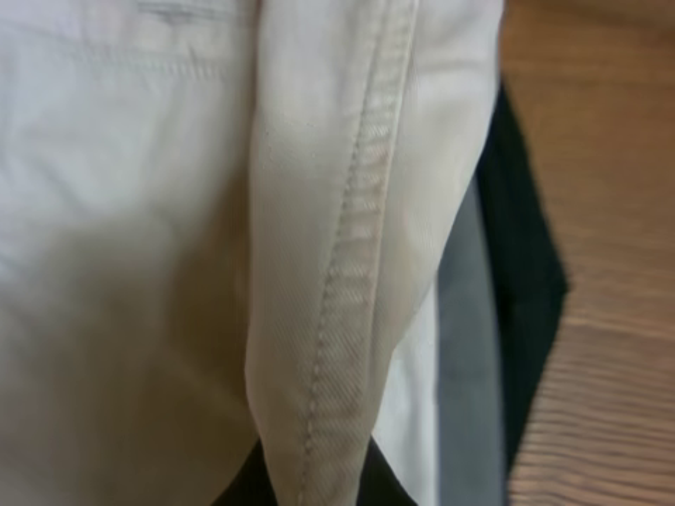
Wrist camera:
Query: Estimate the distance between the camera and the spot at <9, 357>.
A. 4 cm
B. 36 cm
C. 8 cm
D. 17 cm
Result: D
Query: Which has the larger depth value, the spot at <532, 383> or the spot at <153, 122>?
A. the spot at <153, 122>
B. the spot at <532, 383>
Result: A
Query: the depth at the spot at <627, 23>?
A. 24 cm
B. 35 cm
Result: A
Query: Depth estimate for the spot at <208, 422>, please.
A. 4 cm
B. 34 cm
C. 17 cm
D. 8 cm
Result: C
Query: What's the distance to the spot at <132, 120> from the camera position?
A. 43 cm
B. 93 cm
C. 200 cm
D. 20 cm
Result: D
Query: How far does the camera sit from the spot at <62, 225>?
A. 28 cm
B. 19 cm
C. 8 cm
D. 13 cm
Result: B
